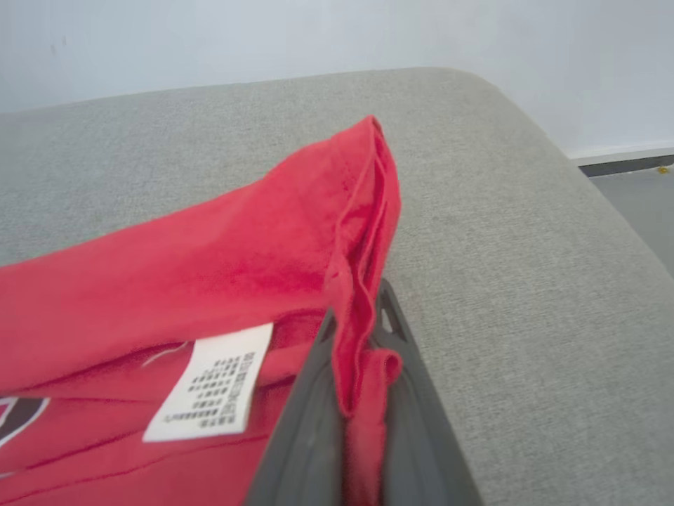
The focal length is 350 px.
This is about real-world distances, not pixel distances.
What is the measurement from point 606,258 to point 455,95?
221mm

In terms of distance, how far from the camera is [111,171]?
26.4 centimetres

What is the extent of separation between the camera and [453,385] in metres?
0.153

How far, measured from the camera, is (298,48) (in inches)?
18.39

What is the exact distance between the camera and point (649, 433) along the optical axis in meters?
0.131

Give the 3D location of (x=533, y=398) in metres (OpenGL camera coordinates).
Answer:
(0.093, -0.068, -0.146)

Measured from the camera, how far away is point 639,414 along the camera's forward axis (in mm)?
137

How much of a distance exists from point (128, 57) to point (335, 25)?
0.843ft

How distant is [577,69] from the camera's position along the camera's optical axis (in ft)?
1.695

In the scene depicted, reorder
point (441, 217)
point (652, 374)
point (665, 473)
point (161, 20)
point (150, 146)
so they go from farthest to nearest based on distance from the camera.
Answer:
point (161, 20), point (150, 146), point (441, 217), point (652, 374), point (665, 473)

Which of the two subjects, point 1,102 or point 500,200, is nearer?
point 500,200

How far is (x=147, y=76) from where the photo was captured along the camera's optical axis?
1.549 ft

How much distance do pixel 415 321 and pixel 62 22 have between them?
52.1cm

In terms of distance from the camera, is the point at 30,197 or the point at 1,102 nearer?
the point at 30,197

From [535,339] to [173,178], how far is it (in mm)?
253

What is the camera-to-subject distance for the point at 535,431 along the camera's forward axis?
0.137 metres

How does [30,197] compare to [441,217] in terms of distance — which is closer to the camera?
[441,217]

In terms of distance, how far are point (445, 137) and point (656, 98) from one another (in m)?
0.590

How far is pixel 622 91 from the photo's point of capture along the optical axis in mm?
548

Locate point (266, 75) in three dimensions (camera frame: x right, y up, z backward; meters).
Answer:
(-0.093, 0.237, -0.486)

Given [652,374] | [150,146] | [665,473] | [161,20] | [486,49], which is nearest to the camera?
[665,473]

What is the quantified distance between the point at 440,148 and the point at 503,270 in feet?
0.410

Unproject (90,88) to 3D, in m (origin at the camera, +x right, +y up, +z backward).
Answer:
(-0.312, 0.207, -0.473)
